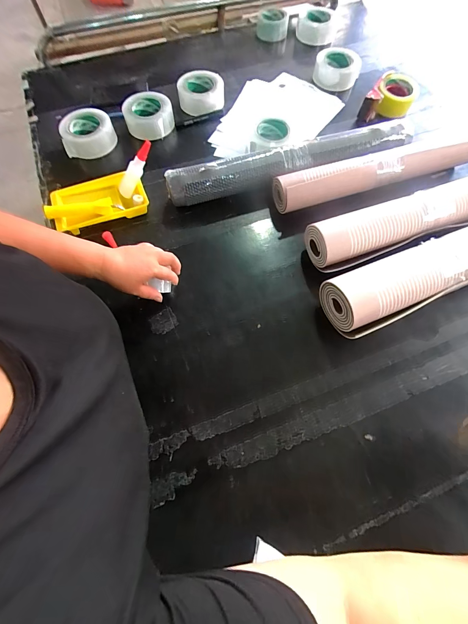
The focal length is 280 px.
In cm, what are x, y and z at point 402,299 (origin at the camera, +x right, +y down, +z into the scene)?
(29.5, -2.2, 49.3)

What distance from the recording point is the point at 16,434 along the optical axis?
0.181 meters

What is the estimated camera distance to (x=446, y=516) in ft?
1.442

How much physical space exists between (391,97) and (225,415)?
0.928 metres

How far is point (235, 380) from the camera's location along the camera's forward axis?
0.519 metres

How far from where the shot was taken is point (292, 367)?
52.7 centimetres

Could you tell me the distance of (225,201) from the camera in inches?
26.61

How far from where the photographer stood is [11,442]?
0.177 metres

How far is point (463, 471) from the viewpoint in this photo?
468 millimetres

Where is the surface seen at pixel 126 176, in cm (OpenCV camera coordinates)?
(-25.8, -32.8, 67.8)

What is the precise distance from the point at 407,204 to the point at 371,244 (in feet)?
0.483

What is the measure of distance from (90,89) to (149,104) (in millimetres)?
325

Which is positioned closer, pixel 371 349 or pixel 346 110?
pixel 371 349

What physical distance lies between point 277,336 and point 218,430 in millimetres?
202

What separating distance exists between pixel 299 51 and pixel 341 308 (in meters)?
1.073

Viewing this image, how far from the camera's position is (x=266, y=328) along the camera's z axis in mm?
556

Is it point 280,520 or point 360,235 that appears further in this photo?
point 360,235

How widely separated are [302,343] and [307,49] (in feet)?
3.683

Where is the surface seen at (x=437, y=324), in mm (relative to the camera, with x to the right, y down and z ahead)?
(401, 25, 554)

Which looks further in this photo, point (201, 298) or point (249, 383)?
point (201, 298)

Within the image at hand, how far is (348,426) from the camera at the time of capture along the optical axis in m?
0.488

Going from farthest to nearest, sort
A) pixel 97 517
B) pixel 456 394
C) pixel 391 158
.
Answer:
pixel 391 158 → pixel 456 394 → pixel 97 517

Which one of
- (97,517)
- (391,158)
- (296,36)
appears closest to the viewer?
(97,517)
